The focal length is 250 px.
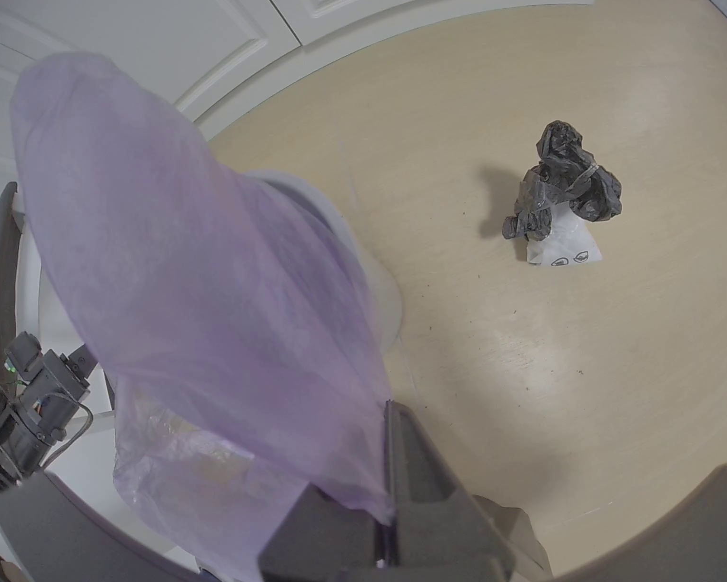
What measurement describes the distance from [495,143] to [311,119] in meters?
0.37

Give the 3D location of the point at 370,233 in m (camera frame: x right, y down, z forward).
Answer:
(0.012, -0.093, 0.397)

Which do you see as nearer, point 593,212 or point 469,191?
point 593,212

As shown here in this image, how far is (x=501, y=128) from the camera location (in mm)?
328

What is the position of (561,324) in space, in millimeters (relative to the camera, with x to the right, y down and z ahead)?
(285, 51, 293)

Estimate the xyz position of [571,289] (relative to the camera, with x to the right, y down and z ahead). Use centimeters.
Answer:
(30.0, 0.1, 28.9)

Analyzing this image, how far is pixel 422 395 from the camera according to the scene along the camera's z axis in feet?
1.17

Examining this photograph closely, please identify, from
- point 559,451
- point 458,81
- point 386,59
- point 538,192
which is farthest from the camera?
point 386,59

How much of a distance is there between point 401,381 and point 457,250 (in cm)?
21.7

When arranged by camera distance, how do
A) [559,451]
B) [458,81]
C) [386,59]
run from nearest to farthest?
[559,451], [458,81], [386,59]

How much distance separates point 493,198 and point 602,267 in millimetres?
201

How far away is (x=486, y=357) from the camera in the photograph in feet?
1.08

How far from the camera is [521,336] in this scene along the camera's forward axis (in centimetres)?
31.3

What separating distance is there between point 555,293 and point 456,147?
278mm

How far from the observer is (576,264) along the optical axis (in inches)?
11.30

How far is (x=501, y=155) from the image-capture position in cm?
32.8

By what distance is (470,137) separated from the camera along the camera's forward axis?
0.34 meters

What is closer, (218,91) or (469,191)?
(469,191)

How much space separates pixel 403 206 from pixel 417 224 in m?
0.04

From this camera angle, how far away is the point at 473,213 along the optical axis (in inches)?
13.48

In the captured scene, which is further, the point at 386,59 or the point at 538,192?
the point at 386,59

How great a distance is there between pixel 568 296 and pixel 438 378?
22.9cm

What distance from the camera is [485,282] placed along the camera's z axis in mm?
334
